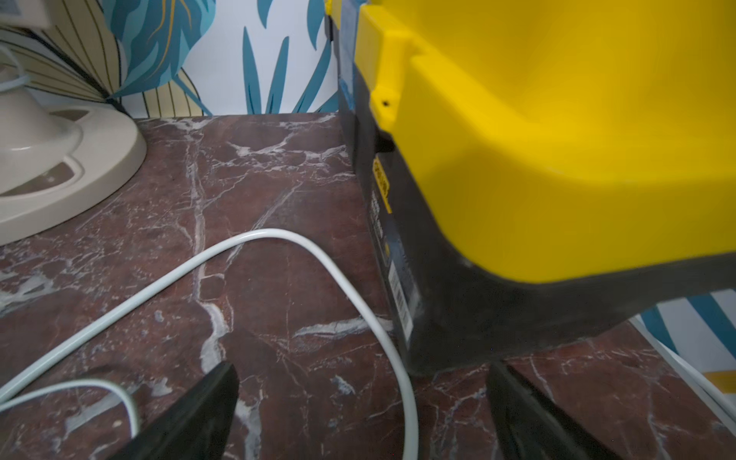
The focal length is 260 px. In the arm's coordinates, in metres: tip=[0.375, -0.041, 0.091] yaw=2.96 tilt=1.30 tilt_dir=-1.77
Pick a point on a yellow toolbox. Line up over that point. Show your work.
Yellow toolbox: pixel (557, 138)
Spot straight below the gripper: (355, 428)
Error right in the picture ≈ 0.029 m
Error up in the picture ≈ 0.006 m
Picture right, in the arm's axes = (cos(yaw), sin(yaw)) = (cos(2.96), sin(2.96)) = (-0.984, 0.181)
Picture up, in the arm's axes = (-sin(yaw), cos(yaw)) = (-0.181, -0.984)
Move = error right × picture right + error up × picture up = 0.029 × (-0.984, 0.181) + 0.006 × (-0.181, -0.984) = (-0.030, -0.001) m
Goal = tip + move = (0.375, -0.041) + (-0.030, -0.001) = (0.345, -0.042) m
Length of the move = √((-0.030)² + (-0.001)²) = 0.030 m
Lined up before the move (within 0.02 m)? 0.030 ≥ 0.02, so no
